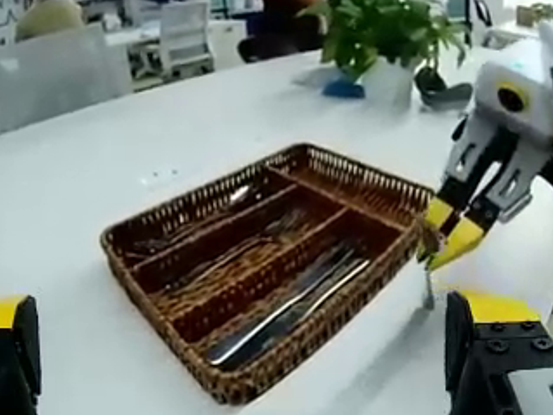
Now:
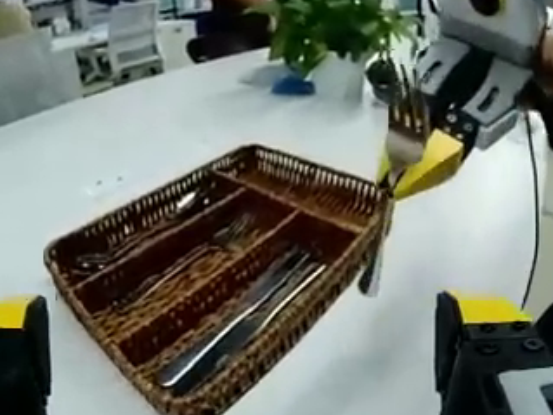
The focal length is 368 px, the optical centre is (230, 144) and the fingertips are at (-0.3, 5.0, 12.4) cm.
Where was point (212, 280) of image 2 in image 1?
[262, 268]
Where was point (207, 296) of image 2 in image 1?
[257, 282]
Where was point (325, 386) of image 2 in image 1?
[365, 372]
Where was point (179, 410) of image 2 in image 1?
[225, 385]
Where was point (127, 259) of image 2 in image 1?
[182, 245]
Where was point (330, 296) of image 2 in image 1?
[372, 288]
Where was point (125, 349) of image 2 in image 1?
[178, 327]
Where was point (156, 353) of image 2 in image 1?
[206, 333]
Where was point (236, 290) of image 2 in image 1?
[284, 280]
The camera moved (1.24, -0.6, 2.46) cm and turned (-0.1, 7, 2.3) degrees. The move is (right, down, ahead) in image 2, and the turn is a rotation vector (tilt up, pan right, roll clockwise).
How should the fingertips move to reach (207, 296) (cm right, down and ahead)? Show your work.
Match in image 1: (257, 282)
Lens distortion: too large to triangulate
Estimated depth ~ 32.7 cm
Right of the camera ~ -2.3 cm
Down from the camera ~ 14.4 cm
From the fingertips = (right, down, depth) - fingertips = (-2.3, 14.4, 32.7) - (-0.3, 5.0, 12.4) = (-2.0, 9.4, 20.3) cm
Between the fingers? no
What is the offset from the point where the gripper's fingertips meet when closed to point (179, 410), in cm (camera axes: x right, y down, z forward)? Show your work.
Match in image 1: (225, 385)
Lens distortion: too large to triangulate
Estimated depth ~ 21.2 cm
Right of the camera ~ -3.7 cm
Down from the camera ~ 19.2 cm
From the fingertips = (right, down, depth) - fingertips = (-3.7, 19.2, 21.2) - (-0.3, 5.0, 12.4) = (-3.4, 14.2, 8.8) cm
Between the fingers? no
